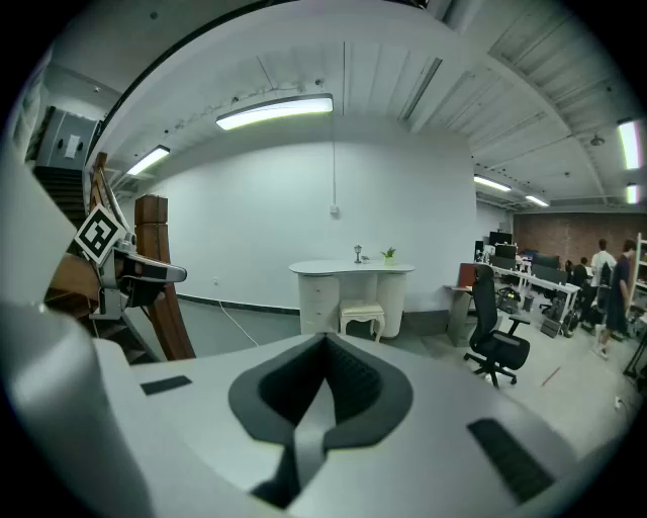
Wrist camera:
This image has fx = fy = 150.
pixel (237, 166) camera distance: 1.77 m.
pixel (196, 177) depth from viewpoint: 1.84 m.
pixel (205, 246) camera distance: 1.98 m.
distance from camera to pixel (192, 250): 2.02 m.
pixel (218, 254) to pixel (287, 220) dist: 1.18 m.
